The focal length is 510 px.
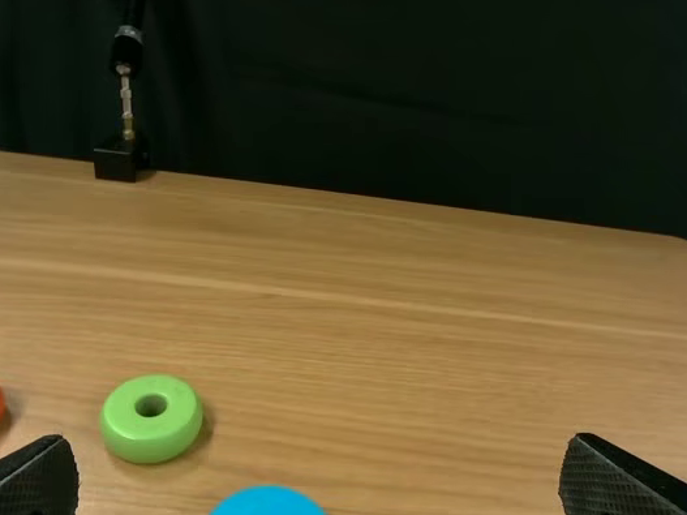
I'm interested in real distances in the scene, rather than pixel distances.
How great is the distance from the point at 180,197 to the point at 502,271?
344 millimetres

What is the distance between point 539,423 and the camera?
0.329 m

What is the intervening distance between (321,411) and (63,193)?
1.249ft

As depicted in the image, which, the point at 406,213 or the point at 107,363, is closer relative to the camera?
the point at 107,363

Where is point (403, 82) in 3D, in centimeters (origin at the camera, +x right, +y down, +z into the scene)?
(7.6, -22.1, 65.6)

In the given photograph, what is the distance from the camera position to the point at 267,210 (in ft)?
1.797

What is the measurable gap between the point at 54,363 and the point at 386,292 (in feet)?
0.849

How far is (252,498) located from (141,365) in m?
0.134

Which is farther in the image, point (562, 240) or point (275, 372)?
point (562, 240)

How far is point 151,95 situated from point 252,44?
15.1 cm

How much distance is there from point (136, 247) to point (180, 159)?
0.296 meters

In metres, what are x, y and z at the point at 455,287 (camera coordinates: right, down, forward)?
(0.101, 0.028, 0.465)

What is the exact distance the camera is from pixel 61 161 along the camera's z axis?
585 mm

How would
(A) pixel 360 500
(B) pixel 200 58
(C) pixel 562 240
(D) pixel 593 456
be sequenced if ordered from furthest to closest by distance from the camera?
1. (B) pixel 200 58
2. (C) pixel 562 240
3. (A) pixel 360 500
4. (D) pixel 593 456

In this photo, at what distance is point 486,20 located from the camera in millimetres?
624

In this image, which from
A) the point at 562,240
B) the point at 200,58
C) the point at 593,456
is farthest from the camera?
the point at 200,58

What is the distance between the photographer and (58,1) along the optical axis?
59.7 centimetres

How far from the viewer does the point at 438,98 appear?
0.665m

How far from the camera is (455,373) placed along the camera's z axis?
35.9 cm

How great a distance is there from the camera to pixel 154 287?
393 mm

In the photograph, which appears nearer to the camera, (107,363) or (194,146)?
(107,363)

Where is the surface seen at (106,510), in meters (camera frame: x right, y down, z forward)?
(-0.113, 0.121, 0.229)

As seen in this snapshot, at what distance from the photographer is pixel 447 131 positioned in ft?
2.241
